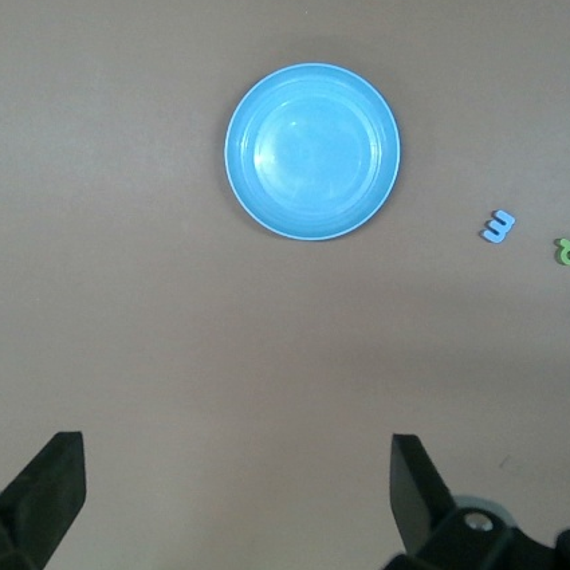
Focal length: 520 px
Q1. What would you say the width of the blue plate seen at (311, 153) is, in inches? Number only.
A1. 7.8

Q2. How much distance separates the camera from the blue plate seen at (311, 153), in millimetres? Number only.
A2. 609

